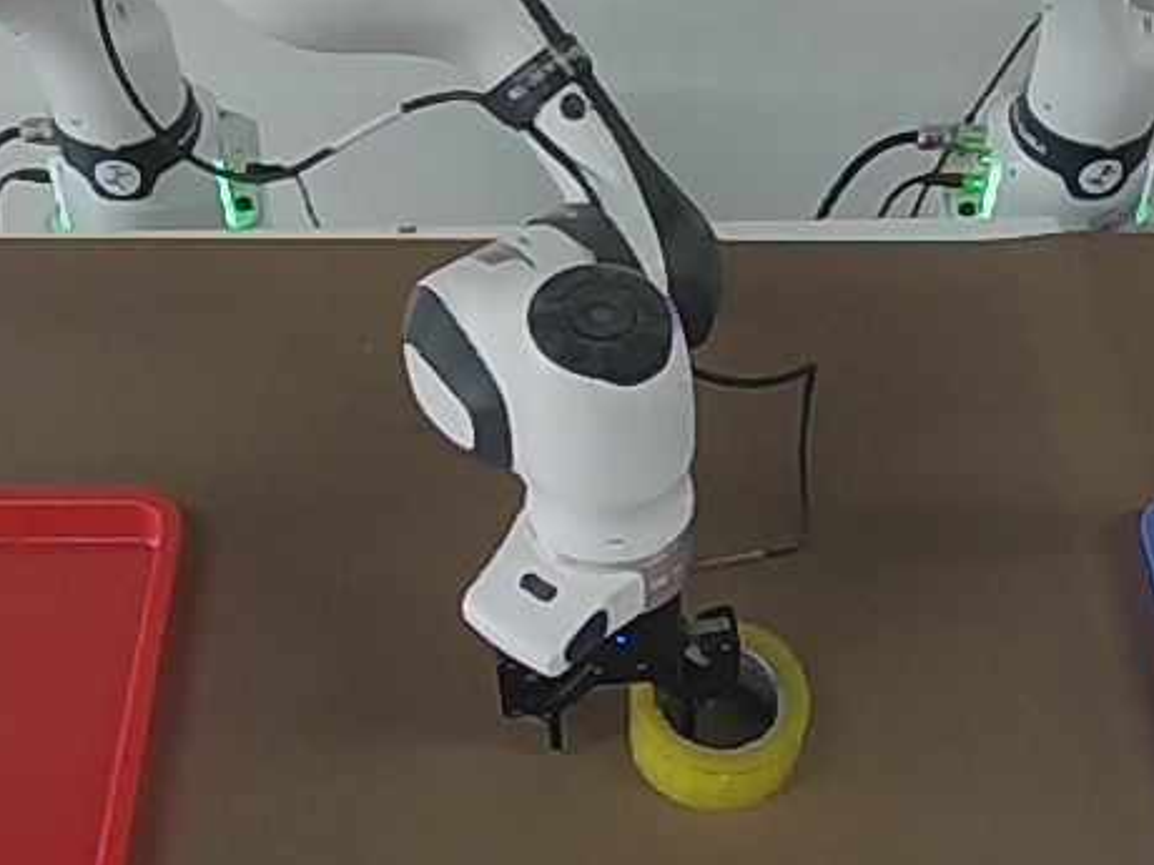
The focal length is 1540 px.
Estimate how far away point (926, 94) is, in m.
1.93
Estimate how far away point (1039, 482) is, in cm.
111.2
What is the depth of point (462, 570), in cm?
105.6
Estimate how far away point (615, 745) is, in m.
0.98
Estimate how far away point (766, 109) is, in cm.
193.6
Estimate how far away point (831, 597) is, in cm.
105.0
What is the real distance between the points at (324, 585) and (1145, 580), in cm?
55.8
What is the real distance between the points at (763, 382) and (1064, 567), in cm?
26.1
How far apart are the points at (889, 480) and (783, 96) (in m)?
0.95
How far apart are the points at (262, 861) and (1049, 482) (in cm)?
60.5
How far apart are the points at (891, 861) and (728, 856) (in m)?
0.10
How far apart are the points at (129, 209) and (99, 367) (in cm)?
21.1
